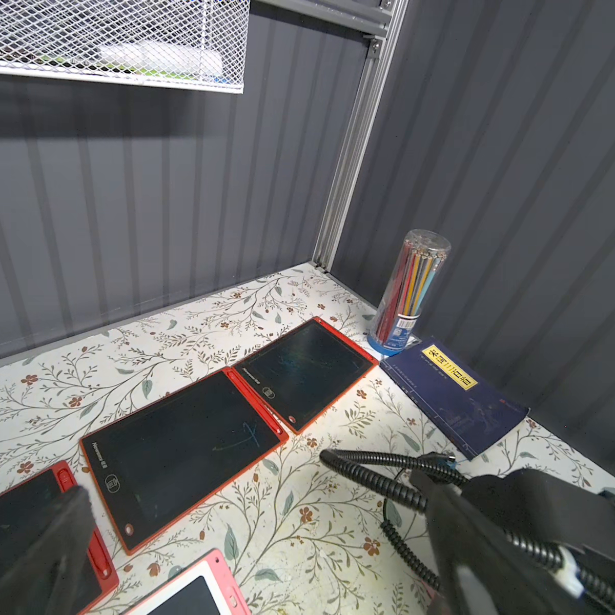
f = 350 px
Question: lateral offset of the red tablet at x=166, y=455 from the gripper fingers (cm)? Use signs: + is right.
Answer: -10.7

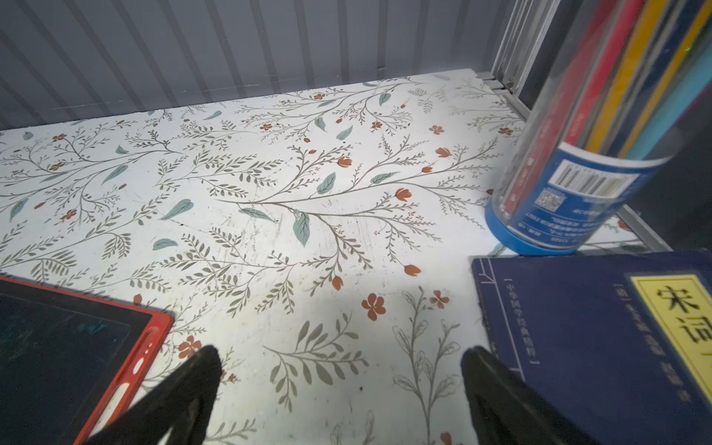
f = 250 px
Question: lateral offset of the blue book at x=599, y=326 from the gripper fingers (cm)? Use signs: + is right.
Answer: 14.5

